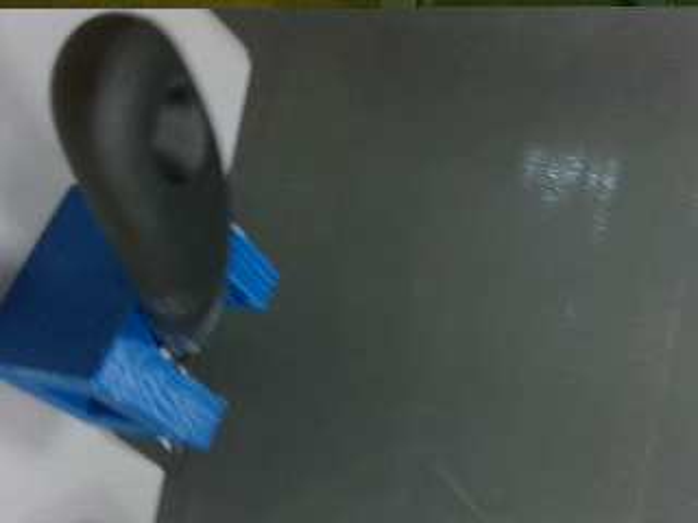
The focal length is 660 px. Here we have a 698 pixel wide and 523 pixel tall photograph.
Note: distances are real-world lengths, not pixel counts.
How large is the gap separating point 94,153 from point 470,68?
0.343 metres

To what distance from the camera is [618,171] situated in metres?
0.372

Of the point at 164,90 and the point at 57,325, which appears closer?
the point at 164,90

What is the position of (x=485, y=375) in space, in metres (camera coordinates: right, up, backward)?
(0.071, -0.067, -0.378)

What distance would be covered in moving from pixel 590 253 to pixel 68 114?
1.096 ft

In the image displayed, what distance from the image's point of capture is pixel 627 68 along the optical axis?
377 millimetres

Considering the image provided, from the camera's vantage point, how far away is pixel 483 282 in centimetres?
38.5

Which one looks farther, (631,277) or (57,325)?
(631,277)

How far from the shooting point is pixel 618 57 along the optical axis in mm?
379

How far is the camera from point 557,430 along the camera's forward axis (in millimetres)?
365

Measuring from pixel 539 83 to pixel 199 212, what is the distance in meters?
0.324

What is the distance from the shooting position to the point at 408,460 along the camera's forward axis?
0.380 metres

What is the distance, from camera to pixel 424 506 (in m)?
0.375

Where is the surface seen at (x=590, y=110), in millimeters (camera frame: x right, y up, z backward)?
(130, 84, -379)

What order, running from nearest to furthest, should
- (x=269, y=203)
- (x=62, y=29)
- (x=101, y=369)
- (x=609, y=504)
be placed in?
(x=101, y=369)
(x=62, y=29)
(x=609, y=504)
(x=269, y=203)

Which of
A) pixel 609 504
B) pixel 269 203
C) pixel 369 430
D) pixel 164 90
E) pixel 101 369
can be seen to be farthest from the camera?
pixel 269 203

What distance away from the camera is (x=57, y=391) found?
0.518 feet

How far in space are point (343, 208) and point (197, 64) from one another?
19.7 centimetres

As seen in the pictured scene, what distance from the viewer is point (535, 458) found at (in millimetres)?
365

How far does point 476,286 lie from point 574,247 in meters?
0.058

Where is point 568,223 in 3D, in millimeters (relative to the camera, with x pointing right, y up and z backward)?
(117, 20, -375)

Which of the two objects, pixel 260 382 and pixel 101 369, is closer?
pixel 101 369

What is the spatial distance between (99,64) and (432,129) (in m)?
0.331
